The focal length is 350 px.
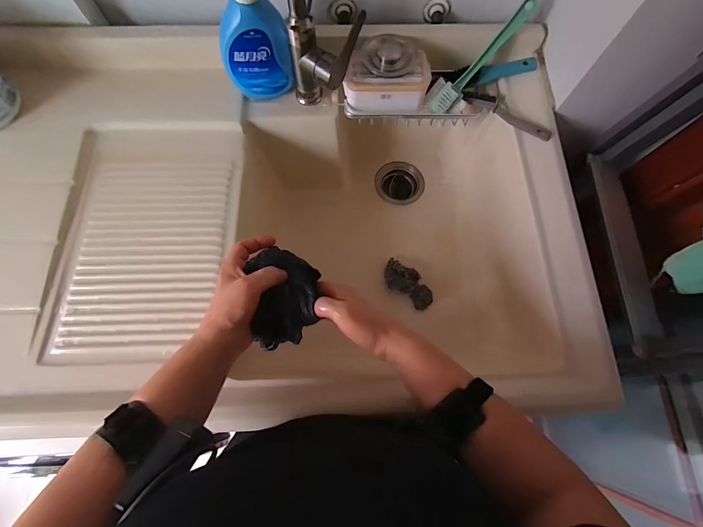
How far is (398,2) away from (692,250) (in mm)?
543

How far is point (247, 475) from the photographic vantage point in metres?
0.306

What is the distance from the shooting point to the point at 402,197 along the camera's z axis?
0.786 m

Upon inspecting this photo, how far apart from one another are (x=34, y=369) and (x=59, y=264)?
14.1cm

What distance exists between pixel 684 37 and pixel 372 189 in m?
0.507

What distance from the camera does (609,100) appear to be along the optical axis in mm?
524

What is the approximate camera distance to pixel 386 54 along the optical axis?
0.524 metres

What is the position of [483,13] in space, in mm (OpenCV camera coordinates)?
(218, -411, 569)

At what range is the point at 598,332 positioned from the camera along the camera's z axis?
17.33 inches

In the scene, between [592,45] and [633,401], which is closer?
[592,45]

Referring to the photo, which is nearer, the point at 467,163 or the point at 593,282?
the point at 593,282

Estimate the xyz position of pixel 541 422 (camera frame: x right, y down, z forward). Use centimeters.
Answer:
(64.3, 53.7, 116.5)

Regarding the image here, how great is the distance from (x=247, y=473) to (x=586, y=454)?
1181mm

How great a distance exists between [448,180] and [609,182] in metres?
0.285

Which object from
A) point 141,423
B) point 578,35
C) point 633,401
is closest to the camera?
point 141,423

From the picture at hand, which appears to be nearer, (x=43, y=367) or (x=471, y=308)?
(x=43, y=367)

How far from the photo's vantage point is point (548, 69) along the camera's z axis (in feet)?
1.827

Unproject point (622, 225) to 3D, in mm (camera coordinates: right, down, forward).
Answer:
(421, -59, 535)

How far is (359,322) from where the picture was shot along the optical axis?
0.364m

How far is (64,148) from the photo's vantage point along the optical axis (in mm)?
589

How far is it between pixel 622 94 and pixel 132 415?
0.727 meters

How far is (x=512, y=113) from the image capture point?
561mm

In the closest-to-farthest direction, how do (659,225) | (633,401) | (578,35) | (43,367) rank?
(43,367), (578,35), (659,225), (633,401)
